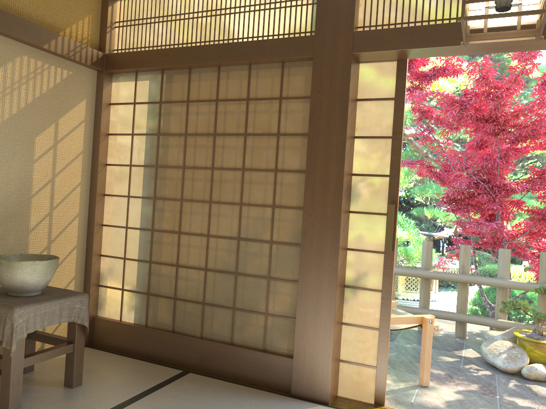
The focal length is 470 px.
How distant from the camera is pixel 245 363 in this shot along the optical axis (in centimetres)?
328

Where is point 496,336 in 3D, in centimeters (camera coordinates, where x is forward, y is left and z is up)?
(472, -223, -132)

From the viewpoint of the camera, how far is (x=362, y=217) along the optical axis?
3129 mm

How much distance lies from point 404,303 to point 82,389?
6933 mm

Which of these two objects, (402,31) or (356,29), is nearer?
(402,31)

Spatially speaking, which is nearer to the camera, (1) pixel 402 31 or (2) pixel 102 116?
(1) pixel 402 31

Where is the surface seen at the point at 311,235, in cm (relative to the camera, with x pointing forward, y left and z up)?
(306, -25, -20)

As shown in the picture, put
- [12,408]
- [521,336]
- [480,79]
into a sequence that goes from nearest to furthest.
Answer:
[12,408] → [521,336] → [480,79]

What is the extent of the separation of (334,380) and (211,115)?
2036mm

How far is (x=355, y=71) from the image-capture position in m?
3.08

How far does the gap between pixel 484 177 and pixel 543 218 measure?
2.89 feet

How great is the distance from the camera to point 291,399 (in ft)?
9.93

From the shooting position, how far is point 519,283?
194 inches

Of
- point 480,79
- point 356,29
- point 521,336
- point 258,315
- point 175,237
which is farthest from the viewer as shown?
point 480,79

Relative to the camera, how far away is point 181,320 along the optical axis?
356cm

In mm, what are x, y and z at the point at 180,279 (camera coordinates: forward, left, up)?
(3576, 700, -567)

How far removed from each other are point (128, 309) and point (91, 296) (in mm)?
332

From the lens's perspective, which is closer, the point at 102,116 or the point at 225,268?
the point at 225,268

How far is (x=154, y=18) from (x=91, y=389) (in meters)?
2.74

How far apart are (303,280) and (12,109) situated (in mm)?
2262

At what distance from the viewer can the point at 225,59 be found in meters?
3.35

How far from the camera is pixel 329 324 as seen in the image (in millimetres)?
2994

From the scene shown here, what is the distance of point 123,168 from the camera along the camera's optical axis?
3.83 metres
